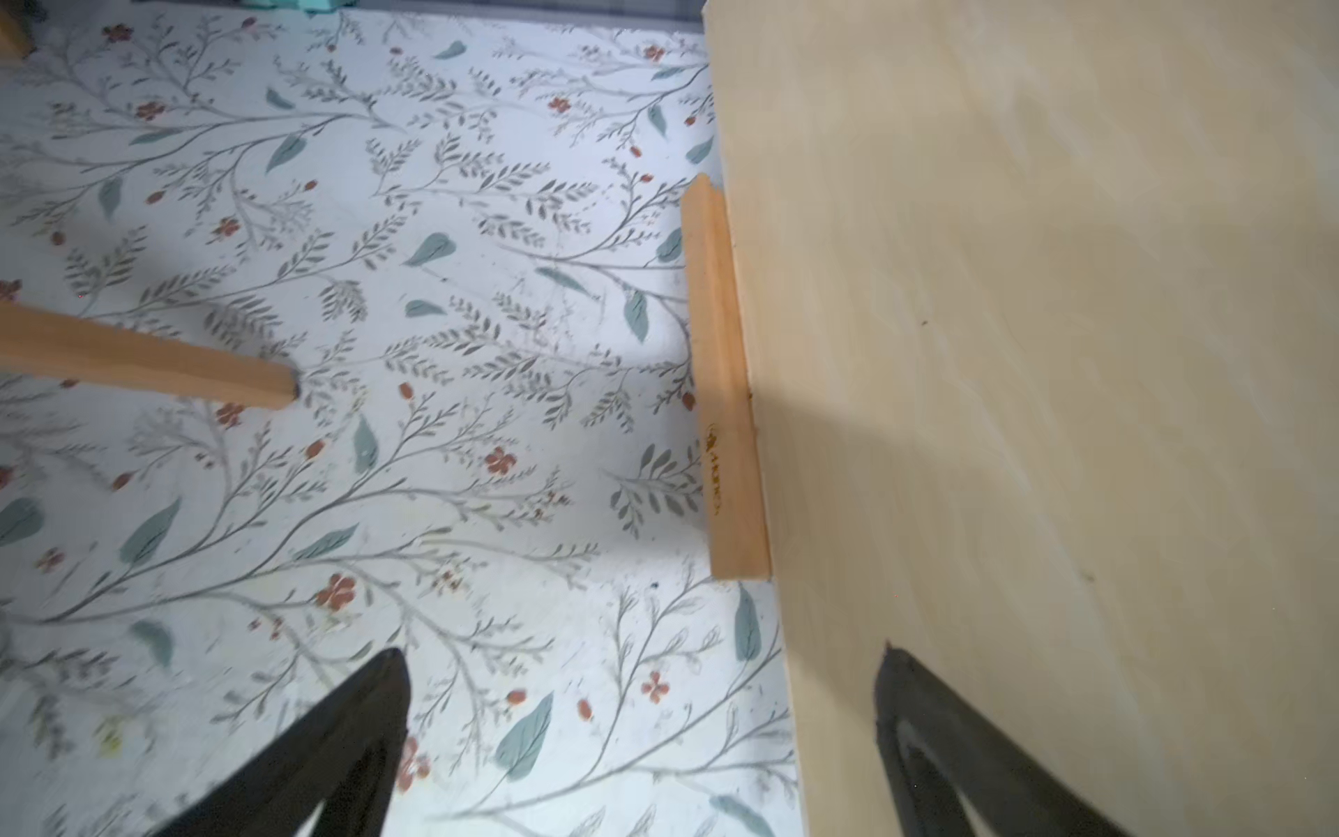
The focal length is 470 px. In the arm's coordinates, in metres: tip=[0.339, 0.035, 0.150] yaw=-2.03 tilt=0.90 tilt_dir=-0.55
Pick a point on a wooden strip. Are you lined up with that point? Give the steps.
Wooden strip: at (732, 483)
Going straight down, the gripper lands at: (616, 659)
Error right in the picture ≈ 0.044 m
Error up in the picture ≈ 0.064 m
Picture right, in the arm's axes = (cos(yaw), sin(yaw)) = (cos(-2.03), sin(-2.03)) = (-0.443, -0.896)
Picture up, in the arm's axes = (-sin(yaw), cos(yaw)) = (0.896, -0.443)
Move = error right × picture right + error up × picture up = 0.044 × (-0.443, -0.896) + 0.064 × (0.896, -0.443) = (0.038, -0.068) m
Target = tip + move = (0.339, 0.035) + (0.038, -0.068) = (0.377, -0.033) m
Length of the move = √(0.038² + (-0.068)²) = 0.078 m
Lined up (within 0.02 m)? 0.078 ≥ 0.02, so no
